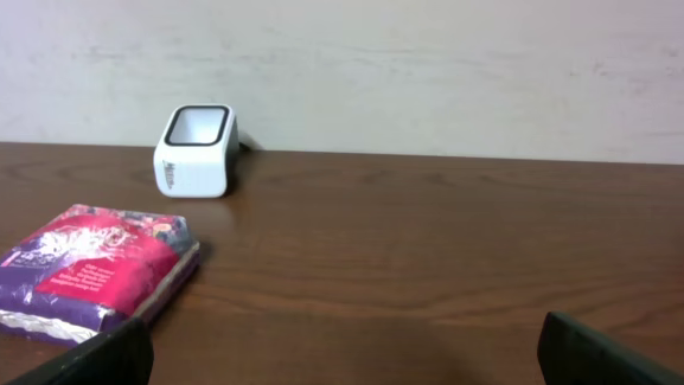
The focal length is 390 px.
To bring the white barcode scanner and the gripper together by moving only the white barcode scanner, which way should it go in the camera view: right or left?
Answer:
right
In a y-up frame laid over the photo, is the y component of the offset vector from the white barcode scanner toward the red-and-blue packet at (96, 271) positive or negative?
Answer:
negative
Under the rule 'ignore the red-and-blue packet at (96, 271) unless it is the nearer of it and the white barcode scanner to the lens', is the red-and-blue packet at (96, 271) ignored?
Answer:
no
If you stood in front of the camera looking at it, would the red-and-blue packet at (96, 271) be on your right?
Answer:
yes
